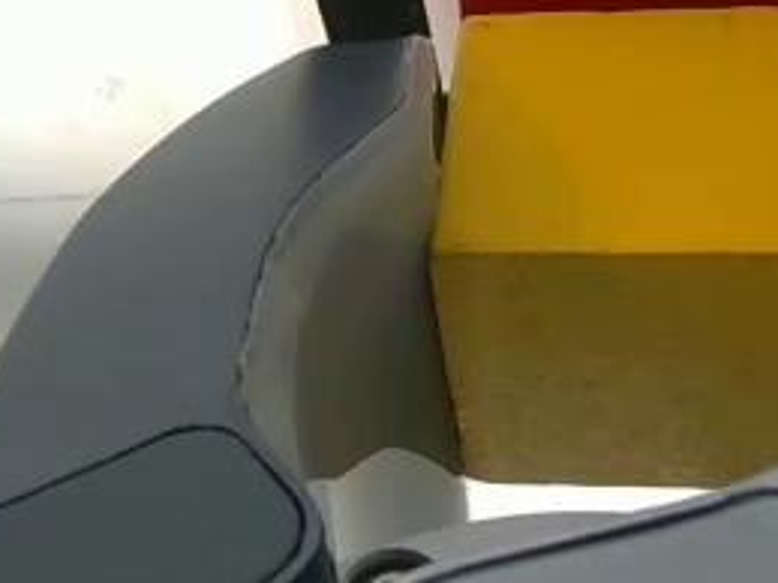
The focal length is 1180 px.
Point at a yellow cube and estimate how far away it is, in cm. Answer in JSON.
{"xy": [638, 256], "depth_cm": 10.8}
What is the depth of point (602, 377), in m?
0.118
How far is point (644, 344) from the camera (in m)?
0.115
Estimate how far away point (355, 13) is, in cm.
19.8
